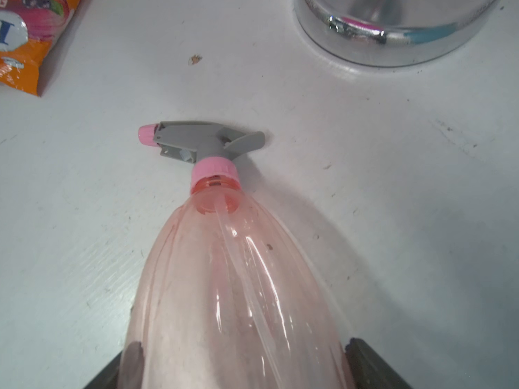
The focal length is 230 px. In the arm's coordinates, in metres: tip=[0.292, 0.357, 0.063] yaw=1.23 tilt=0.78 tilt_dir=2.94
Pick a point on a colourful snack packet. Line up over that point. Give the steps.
Colourful snack packet: at (5, 32)
Going straight down, the gripper lands at: (248, 331)
Gap right in the picture ≈ -0.204 m
Gap up in the picture ≈ 0.220 m
Picture right, in the arm's axes = (cos(yaw), sin(yaw)) = (cos(1.23), sin(1.23)) = (0.334, 0.942)
Picture up, in the arm's axes = (-sin(yaw), cos(yaw)) = (-0.942, 0.334)
Move = gap right * picture right + gap up * picture up = -0.204 * (0.334, 0.942) + 0.220 * (-0.942, 0.334) = (-0.275, -0.119) m
New position = tip + move = (0.292, 0.357) + (-0.275, -0.119) = (0.017, 0.238) m
Length of the move = sqrt((-0.275)^2 + (-0.119)^2) = 0.300 m
Lined up already (within 0.02 m)? 0.300 >= 0.02, so no
